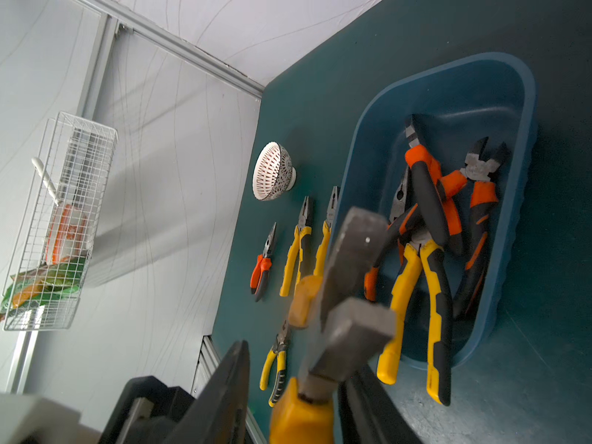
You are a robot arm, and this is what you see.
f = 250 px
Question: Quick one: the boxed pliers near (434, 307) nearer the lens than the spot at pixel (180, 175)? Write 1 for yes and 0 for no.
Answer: 1

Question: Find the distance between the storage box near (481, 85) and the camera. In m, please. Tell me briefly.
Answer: Close to 0.234m.

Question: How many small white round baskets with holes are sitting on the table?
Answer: There is one small white round basket with holes.

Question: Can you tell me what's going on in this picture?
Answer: A robot or hand-held gripper is over a dark green table where several pliers lie both in a blue plastic bin and on the tabletop, with a white wire basket hanging on the wall.

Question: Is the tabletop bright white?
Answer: No, it's dark green.

